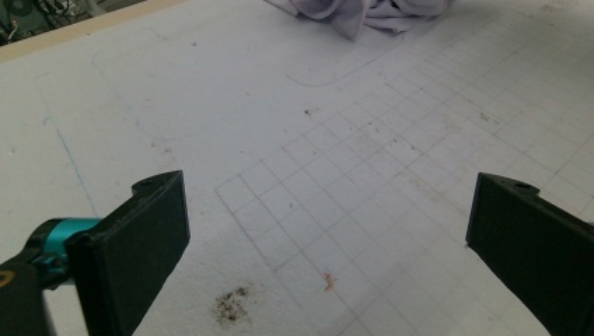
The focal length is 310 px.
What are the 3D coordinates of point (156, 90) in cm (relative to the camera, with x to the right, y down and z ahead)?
(-12.7, -7.0, 27.3)

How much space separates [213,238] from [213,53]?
0.656 feet

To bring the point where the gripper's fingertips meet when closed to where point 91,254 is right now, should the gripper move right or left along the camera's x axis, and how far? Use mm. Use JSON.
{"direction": "left", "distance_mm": 49}

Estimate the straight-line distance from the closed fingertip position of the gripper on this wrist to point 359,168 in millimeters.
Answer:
113

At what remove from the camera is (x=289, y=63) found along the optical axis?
295 millimetres

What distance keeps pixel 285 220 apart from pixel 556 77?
28.8cm

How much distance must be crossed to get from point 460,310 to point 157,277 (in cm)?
15.9

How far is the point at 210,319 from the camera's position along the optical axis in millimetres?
162

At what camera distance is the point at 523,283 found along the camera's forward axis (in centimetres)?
7.7

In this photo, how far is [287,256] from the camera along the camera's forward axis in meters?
0.18

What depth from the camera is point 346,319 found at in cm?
16.2

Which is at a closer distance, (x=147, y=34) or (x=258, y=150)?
(x=258, y=150)

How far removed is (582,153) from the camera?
0.749ft

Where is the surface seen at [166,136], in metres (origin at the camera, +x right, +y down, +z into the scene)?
(-0.104, -0.025, 0.240)

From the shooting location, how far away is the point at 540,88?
0.892 feet

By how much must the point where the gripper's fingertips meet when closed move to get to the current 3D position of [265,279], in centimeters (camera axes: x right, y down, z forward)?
(-2.8, 5.6, 6.1)

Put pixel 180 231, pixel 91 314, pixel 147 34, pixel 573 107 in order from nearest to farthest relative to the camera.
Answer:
1. pixel 91 314
2. pixel 180 231
3. pixel 573 107
4. pixel 147 34

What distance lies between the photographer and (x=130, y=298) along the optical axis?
0.07 m

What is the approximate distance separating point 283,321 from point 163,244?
0.343 feet

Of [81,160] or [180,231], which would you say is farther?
[81,160]

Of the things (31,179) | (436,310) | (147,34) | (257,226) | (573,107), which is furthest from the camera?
(147,34)

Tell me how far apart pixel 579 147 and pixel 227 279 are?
0.27m

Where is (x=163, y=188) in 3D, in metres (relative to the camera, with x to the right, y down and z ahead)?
(-0.038, 0.006, 0.085)

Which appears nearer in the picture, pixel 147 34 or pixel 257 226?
pixel 257 226

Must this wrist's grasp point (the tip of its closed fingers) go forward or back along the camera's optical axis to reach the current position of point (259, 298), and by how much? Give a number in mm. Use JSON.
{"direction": "forward", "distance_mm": 54}

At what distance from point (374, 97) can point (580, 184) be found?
0.16 meters

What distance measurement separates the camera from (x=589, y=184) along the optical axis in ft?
0.69
